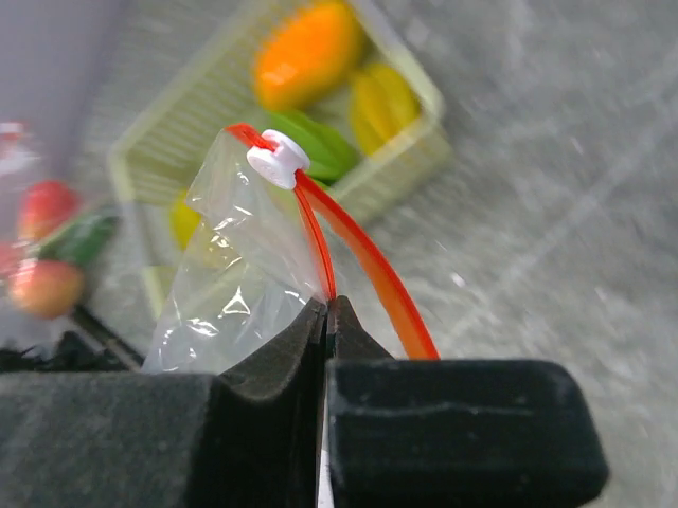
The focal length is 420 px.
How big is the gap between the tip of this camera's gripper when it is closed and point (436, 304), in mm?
201

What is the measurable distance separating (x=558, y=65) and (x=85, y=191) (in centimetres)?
62.1

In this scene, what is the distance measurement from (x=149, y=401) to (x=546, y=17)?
39.5cm

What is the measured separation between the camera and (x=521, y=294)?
0.30 metres

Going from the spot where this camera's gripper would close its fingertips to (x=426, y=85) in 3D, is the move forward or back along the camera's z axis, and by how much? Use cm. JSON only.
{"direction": "forward", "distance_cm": 12.6}

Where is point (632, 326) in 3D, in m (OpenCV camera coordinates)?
(0.187, 0.049, 0.270)

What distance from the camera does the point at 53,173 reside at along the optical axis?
2.158ft

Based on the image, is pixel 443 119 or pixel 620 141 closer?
pixel 620 141

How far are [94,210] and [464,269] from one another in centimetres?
47.3

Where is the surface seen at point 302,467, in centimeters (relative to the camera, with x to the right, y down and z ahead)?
(-0.7, 3.6, 6.8)

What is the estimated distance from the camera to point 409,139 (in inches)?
10.99

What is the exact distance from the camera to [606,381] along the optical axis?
27.2cm

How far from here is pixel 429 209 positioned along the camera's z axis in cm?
34.9

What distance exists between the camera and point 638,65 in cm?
29.1

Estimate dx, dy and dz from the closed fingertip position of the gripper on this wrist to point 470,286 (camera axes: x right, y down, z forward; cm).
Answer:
(9.9, 1.1, 17.4)

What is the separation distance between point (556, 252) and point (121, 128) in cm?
57.9

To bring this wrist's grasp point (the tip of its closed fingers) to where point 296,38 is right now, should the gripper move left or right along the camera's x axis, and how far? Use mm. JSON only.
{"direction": "left", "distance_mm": 43}

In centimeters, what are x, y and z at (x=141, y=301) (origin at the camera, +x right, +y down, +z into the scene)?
(-25.2, 6.1, 50.8)

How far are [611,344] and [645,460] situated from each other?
71 millimetres

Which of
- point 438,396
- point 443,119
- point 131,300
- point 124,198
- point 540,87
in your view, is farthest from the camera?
point 131,300

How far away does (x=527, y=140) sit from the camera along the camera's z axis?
32.0 centimetres

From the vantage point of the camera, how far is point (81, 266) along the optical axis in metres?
0.55

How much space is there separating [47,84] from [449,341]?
67.3 cm

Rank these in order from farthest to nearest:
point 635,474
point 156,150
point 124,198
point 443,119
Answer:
point 156,150 > point 124,198 > point 443,119 > point 635,474

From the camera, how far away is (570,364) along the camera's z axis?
283mm

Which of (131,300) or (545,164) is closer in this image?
(545,164)

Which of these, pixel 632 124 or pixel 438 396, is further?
pixel 632 124
